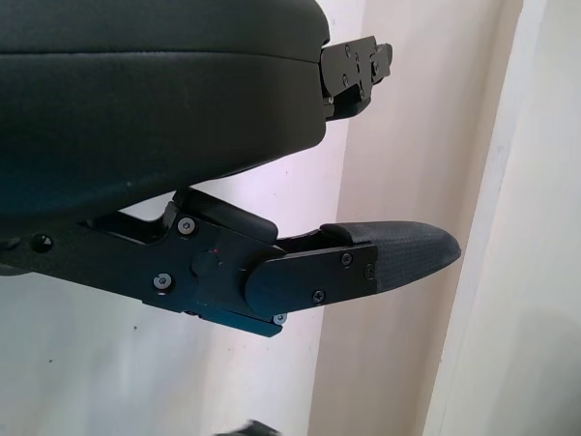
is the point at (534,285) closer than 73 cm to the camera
yes
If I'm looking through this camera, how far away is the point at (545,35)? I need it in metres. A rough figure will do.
Around 0.50 m.
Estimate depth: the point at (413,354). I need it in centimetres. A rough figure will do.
Depth: 60 cm.
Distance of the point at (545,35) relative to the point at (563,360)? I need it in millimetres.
It's about 463 mm.
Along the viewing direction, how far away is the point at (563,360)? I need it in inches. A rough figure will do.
22 in from the camera.
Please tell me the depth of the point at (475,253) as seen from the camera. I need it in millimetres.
I'd estimate 482 mm.
